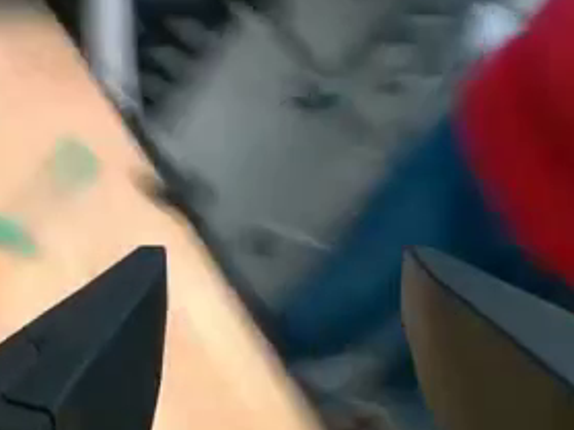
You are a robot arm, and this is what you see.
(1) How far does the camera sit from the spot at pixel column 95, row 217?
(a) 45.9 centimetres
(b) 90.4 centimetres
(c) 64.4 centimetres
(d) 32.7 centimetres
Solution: (a) 45.9 centimetres
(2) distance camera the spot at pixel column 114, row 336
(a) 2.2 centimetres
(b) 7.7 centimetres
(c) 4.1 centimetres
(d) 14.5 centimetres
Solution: (b) 7.7 centimetres
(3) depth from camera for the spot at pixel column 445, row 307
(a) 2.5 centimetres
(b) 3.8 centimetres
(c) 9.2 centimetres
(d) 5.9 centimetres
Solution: (c) 9.2 centimetres
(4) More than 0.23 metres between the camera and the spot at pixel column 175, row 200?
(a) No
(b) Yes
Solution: (b) Yes
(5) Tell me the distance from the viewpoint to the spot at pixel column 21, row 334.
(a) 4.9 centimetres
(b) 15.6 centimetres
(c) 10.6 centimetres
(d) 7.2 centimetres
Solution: (d) 7.2 centimetres
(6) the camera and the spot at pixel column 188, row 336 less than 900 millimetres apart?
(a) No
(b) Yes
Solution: (b) Yes
